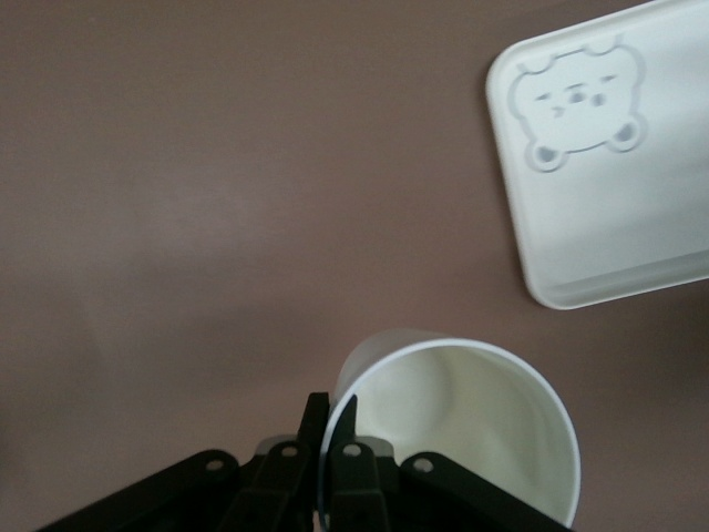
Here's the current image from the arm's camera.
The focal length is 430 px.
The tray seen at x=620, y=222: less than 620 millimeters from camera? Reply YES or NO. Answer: YES
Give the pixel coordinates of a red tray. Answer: can't see any red tray
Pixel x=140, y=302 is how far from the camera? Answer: 409 millimeters
